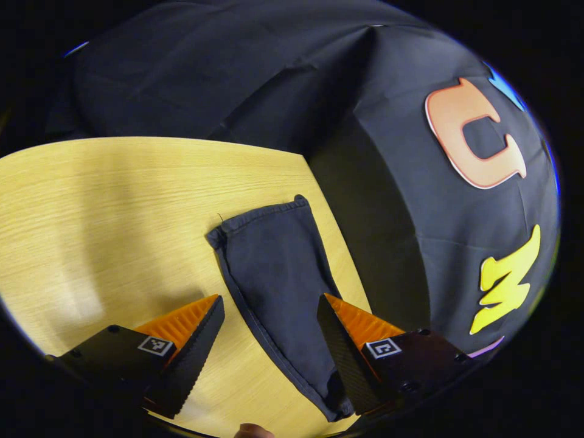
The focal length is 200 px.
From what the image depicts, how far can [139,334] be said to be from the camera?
55 millimetres

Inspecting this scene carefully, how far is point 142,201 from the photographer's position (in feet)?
0.43

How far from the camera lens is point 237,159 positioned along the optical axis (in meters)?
0.27

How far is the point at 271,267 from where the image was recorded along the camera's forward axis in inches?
8.59

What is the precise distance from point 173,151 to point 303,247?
0.747ft

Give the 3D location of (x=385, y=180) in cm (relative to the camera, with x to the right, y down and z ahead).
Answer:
(20.6, -9.6, 38.6)

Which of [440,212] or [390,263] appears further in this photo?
[390,263]

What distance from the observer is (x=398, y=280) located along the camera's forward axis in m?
0.42

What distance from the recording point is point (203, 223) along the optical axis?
0.584 feet

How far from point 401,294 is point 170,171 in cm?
55.9

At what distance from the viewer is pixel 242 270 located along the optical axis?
0.602 ft

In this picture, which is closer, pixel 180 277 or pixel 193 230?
pixel 180 277

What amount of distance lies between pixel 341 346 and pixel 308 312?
0.541 feet

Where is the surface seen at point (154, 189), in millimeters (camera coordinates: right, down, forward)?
(-126, -32, 145)

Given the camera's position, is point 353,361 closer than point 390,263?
Yes

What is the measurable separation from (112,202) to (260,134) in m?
0.52

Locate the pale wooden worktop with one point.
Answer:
[90, 206]

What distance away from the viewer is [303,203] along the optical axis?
1.019 feet
